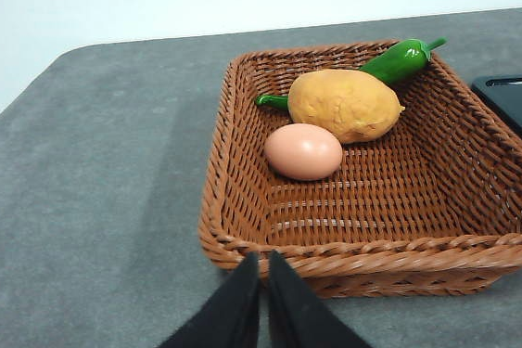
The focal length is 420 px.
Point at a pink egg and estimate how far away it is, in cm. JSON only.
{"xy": [303, 152], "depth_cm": 30.8}
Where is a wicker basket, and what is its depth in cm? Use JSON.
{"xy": [435, 208], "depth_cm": 29.5}
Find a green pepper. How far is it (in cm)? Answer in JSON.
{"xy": [406, 58], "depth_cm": 37.6}
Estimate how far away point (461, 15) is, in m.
0.708
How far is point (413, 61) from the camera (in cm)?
37.5
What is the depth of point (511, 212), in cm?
24.7
